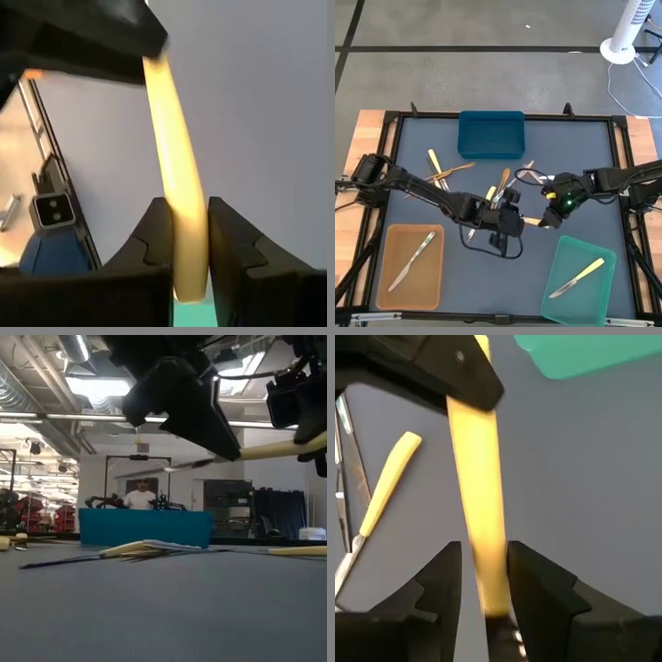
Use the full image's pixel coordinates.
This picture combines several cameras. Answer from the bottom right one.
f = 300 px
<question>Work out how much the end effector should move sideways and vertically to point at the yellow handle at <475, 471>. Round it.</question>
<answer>0.00 meters left, 0.03 meters up</answer>
